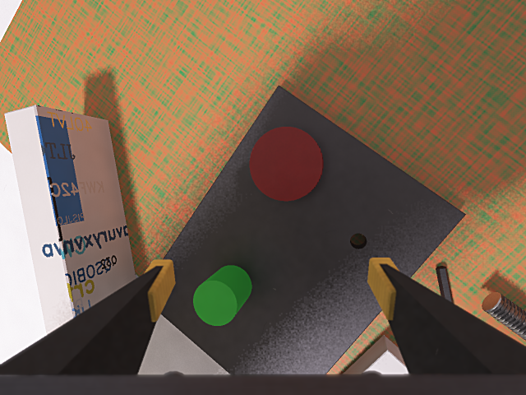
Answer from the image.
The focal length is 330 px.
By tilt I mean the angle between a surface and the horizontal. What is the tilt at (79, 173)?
90°.
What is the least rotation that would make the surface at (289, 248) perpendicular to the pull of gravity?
0°.
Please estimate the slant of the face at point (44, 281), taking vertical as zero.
90°.
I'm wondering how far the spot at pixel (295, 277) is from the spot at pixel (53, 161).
14.7 cm.
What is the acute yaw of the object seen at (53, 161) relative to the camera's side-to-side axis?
81°.
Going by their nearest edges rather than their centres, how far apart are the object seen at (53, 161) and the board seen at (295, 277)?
0.7 cm.
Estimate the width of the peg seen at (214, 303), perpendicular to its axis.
2.4 cm.
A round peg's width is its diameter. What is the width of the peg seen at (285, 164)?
4.0 cm.
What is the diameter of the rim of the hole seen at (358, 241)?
0.9 cm.
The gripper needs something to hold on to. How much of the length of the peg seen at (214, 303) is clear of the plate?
2.8 cm.
